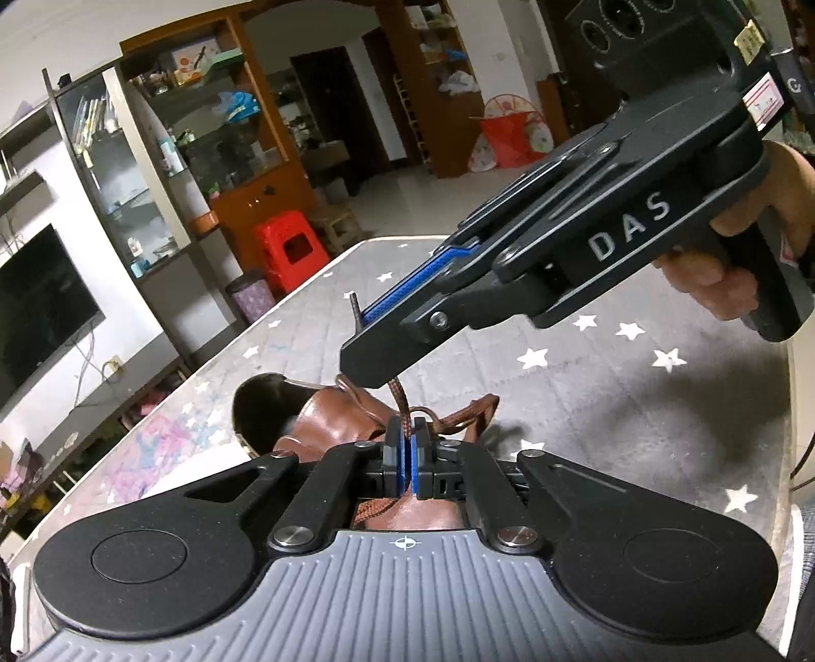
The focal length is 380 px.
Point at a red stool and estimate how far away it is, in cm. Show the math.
Position in the image: (295, 253)
Opposite edges: (264, 264), (315, 233)
Apparent size = √((315 - 264)² + (264 - 233)²) = 60 px
Physical size ≈ 36.3 cm
Distance = focal length × physical size / apparent size = 380 × 36.3 / 60 = 229.9 cm
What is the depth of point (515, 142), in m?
3.106
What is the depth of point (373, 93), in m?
4.142
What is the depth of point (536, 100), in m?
3.114
